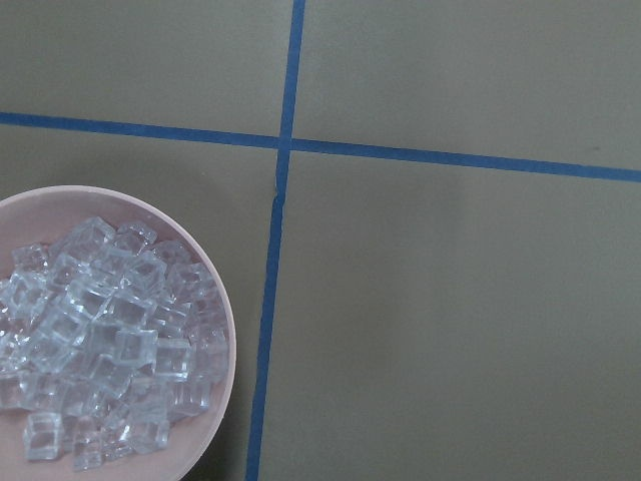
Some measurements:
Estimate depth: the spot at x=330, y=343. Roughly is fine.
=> About 38 cm from the camera.
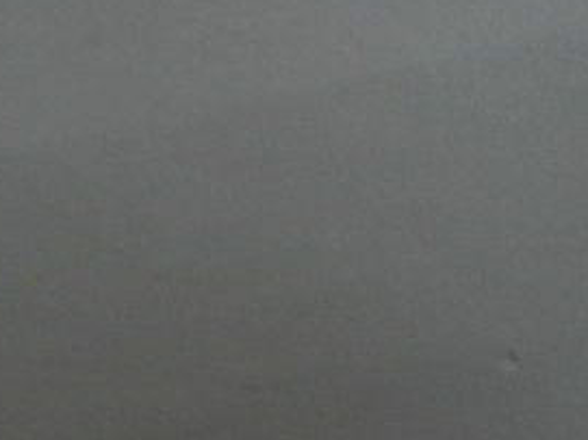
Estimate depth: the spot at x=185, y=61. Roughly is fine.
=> About 26 cm from the camera.
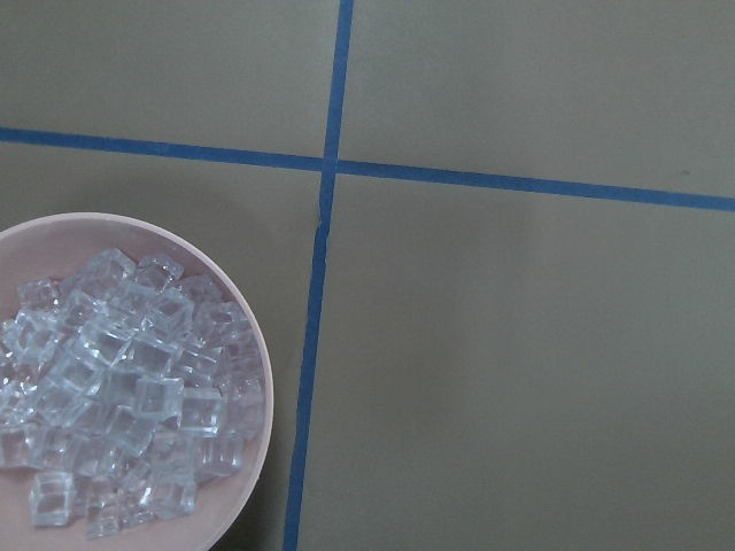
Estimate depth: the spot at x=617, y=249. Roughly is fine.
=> About 39 cm from the camera.
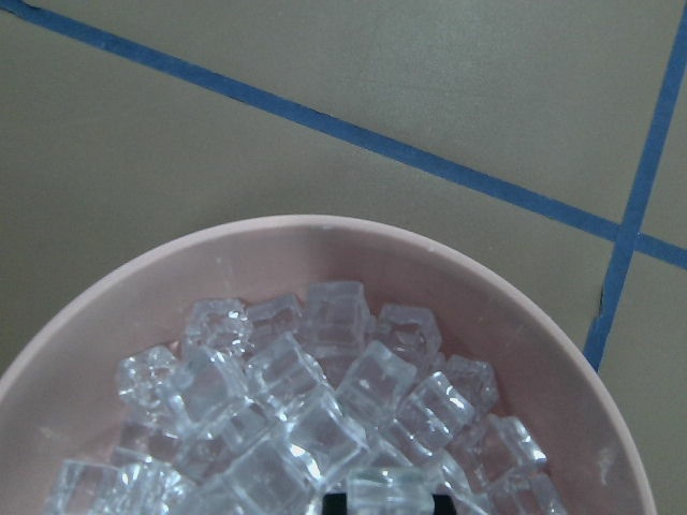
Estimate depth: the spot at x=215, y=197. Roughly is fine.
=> About 25 cm from the camera.
